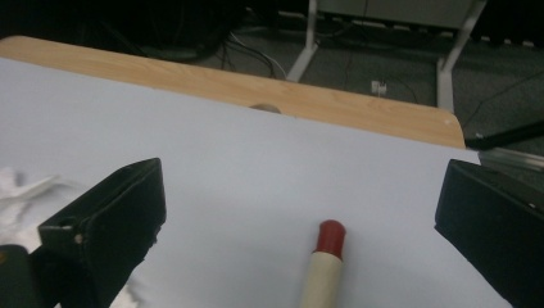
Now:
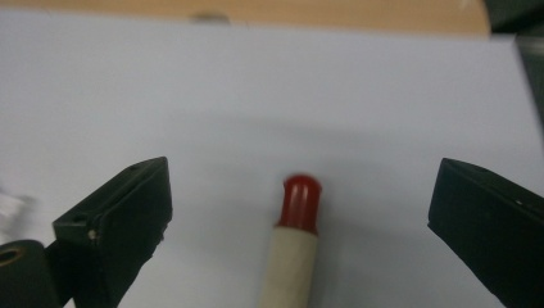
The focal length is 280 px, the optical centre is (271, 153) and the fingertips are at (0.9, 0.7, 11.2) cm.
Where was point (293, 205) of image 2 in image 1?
[327, 238]
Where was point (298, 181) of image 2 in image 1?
[330, 223]
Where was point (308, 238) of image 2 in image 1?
[336, 260]
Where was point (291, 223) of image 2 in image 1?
[325, 250]
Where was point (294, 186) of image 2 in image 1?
[328, 225]
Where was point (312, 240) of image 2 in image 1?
[339, 263]
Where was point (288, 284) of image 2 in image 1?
[320, 290]
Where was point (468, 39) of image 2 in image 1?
[450, 146]
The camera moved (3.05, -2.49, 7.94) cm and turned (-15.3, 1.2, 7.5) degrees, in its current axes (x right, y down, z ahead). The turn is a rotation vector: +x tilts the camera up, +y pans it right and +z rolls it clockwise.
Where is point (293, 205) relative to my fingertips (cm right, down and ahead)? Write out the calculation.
Match in image 1: (327, 238)
Lens distortion: small
With the camera's turn undone = (327, 238) rotated by (15.3, -1.2, -7.5) degrees = (324, 154)
Shift in y = 154 - 205 = -51 px
Pixels from centre = 154 - 153 = 1 px
Depth = (focal length * move down - pixels from centre * move ahead) / shift = (280 * (-2.49) - 1 * 7.94) / (-51) = (-697.2 - 7.94) / (-51) = -705.14 / (-51) = 13.8 cm
Right of the camera = (x - centre x) * depth / focal length = (293 - 271) * 13.8 / 280 = 1.1 cm
Down from the camera = (y - centre y) * depth / focal length = (205 - 153) * 13.8 / 280 = 2.6 cm
Offset = (right, down, depth) - fingertips = (1.1, 2.6, 13.8) - (0.9, 0.7, 11.2) = (0.2, 1.9, 2.6) cm
Between the fingers? no
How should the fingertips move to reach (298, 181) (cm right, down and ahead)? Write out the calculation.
Match in image 1: (330, 223)
Lens distortion: small
With the camera's turn undone = (330, 223) rotated by (15.3, -1.2, -7.5) degrees = (326, 139)
Shift in y = 139 - 181 = -42 px
Pixels from centre = 139 - 153 = -14 px
Depth = (focal length * move down - pixels from centre * move ahead) / shift = (280 * (-2.49) - (-14) * 7.94) / (-42) = (-697.2 - (-111.16)) / (-42) = -586.04 / (-42) = 14.0 cm
Right of the camera = (x - centre x) * depth / focal length = (298 - 271) * 14.0 / 280 = 1.4 cm
Down from the camera = (y - centre y) * depth / focal length = (181 - 153) * 14.0 / 280 = 1.4 cm
Offset = (right, down, depth) - fingertips = (1.4, 1.4, 14.0) - (0.9, 0.7, 11.2) = (0.5, 0.7, 2.8) cm
Between the fingers? no
